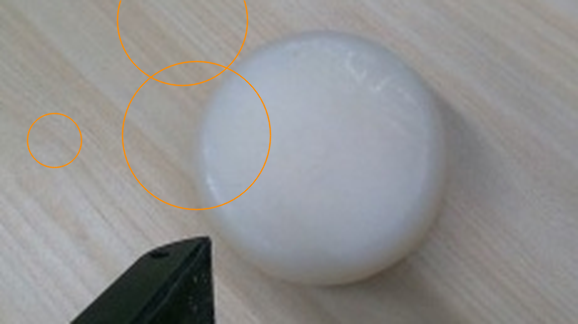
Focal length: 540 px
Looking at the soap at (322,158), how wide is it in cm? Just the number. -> 6.1
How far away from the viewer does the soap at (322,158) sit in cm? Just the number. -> 13.3
